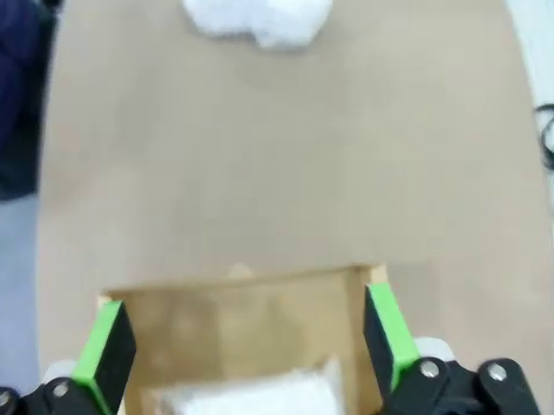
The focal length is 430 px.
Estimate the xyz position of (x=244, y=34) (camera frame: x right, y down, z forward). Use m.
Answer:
(-0.035, -0.200, 0.464)

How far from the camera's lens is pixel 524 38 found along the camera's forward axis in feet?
2.06

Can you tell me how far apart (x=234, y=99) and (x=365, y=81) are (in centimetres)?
14.9

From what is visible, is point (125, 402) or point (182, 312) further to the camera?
point (182, 312)

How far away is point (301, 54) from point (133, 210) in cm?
25.5

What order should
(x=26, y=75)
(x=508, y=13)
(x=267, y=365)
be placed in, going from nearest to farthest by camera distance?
(x=267, y=365) < (x=508, y=13) < (x=26, y=75)

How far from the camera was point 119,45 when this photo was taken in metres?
0.46

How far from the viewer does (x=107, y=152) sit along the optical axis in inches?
17.34

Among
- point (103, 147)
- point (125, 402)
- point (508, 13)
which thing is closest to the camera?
point (125, 402)

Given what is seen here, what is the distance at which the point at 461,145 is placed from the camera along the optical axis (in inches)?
17.87

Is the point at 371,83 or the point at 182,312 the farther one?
the point at 371,83

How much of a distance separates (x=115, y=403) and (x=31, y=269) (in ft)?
4.96

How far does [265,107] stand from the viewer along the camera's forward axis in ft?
1.48

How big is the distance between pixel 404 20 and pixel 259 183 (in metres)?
0.27

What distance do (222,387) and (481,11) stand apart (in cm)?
55.2

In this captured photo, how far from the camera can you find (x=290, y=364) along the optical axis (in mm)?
412

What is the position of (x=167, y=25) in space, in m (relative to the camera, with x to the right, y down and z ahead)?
(-0.129, -0.217, 0.463)

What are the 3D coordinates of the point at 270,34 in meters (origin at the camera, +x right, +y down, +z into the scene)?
(-0.005, -0.182, 0.424)

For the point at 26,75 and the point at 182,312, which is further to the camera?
the point at 26,75

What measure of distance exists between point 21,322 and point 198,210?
129.5 cm

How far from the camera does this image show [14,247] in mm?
1368

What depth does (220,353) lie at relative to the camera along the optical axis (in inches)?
16.23

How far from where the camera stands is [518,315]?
427 millimetres
